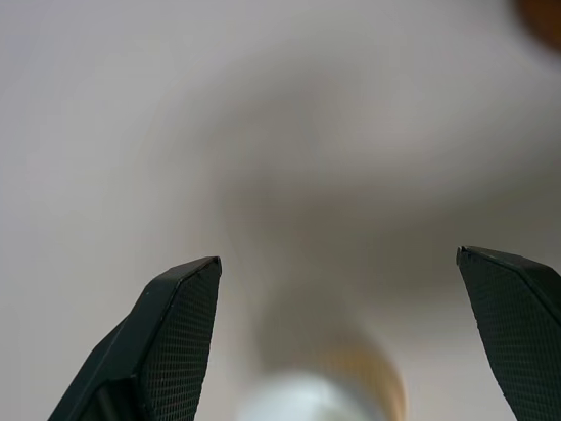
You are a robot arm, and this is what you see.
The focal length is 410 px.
When point (173, 336) and point (388, 366) are compared by distance to the camera, the closer is point (173, 336).
The camera is separated from point (496, 267) by 84 mm.
distance from point (189, 277) to point (173, 336) is roughly 16 mm
Taking depth into account, point (517, 363) and point (496, 267) are 20 mm apart.
The segment joining point (523, 302) and point (388, 366) has a length of 127 mm.
The estimated depth of point (517, 363) from the camera is 77 mm.
